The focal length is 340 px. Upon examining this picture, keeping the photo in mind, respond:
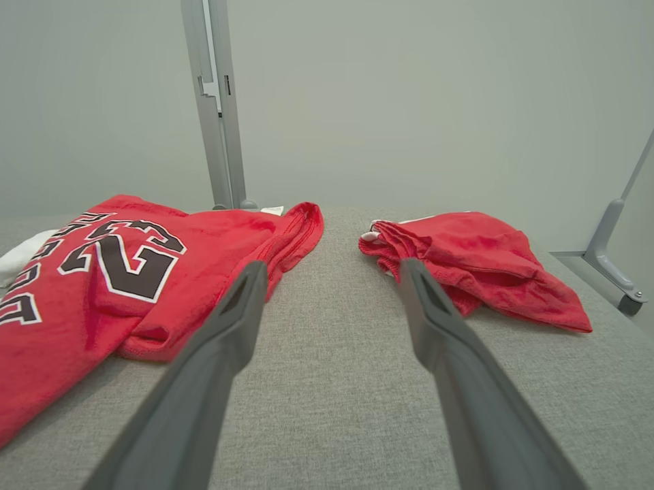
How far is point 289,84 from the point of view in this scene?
65.5 cm

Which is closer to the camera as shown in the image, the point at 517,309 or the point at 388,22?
the point at 517,309

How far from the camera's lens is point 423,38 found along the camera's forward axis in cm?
63.8

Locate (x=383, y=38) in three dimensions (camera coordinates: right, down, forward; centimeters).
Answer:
(10.8, -39.2, 63.1)

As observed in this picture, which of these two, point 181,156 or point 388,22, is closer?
point 388,22

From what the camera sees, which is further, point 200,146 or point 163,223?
point 200,146

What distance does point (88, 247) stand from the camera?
0.769 ft

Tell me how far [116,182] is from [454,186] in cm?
76.2

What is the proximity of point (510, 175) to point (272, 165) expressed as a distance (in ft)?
1.848

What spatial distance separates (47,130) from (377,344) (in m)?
0.762

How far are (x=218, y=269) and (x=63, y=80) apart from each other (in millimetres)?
616

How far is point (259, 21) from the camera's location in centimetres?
59.7

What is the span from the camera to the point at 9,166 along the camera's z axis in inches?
25.75

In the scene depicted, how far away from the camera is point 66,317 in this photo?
20.1 cm

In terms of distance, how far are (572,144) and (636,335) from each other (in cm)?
66.2

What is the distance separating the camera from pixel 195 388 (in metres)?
0.065

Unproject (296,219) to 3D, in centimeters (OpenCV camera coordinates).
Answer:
(-3.5, -2.8, 37.6)

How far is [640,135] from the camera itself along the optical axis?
779 millimetres

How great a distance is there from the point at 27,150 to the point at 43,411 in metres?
0.690

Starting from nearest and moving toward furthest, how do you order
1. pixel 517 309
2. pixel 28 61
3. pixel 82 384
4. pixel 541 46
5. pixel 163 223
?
pixel 82 384
pixel 517 309
pixel 163 223
pixel 28 61
pixel 541 46

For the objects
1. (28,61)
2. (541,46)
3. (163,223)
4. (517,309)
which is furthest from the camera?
(541,46)

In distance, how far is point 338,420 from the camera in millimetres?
202

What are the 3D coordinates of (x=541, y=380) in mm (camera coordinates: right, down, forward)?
(150, 95, 234)
